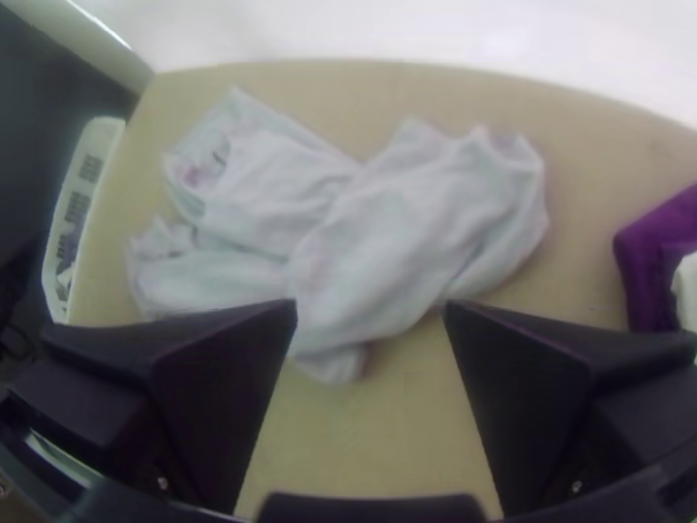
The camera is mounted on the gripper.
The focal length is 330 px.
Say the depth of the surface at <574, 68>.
roughly 32.1 cm
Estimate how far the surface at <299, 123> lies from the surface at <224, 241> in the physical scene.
roughly 16.7 cm
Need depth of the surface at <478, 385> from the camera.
roughly 8.3 cm
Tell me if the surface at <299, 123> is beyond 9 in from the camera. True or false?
true
